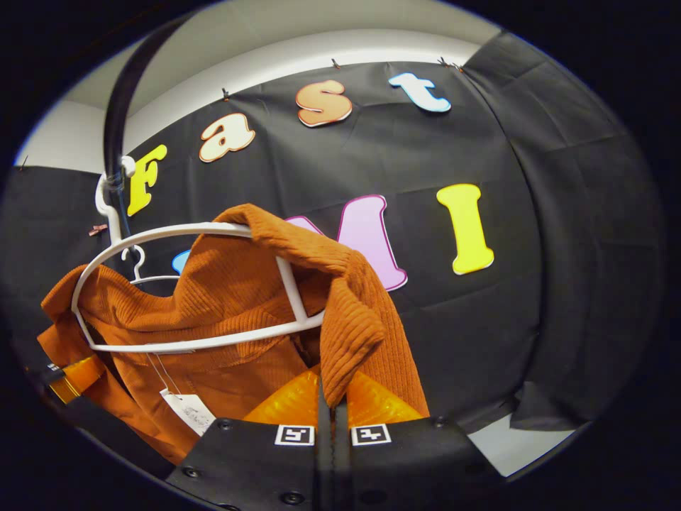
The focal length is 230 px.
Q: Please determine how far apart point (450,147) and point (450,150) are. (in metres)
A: 0.012 m
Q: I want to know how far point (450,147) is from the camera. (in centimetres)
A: 62.9 cm
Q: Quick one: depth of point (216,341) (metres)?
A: 0.129 m
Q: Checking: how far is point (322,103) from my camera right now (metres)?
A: 0.644 m
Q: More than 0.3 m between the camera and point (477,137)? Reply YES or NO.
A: YES
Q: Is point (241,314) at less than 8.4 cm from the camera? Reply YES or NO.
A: NO
